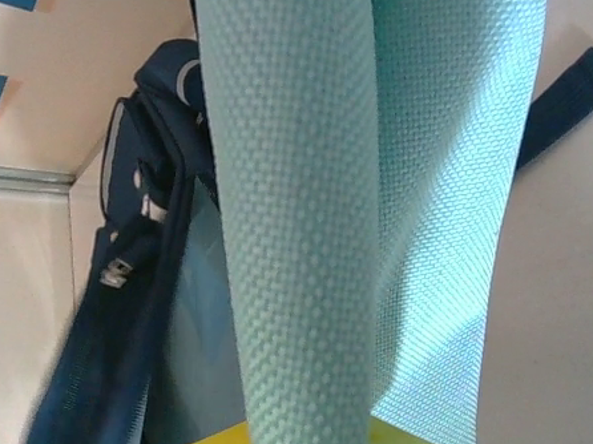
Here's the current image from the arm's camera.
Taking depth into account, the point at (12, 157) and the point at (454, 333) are 834 millimetres apart.
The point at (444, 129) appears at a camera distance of 95 millimetres.
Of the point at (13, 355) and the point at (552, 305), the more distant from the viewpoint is the point at (13, 355).
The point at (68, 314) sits 847 millimetres from the camera.
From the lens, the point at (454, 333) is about 117 millimetres away.
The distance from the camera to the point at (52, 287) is 847 millimetres.
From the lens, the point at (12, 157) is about 799 millimetres away.
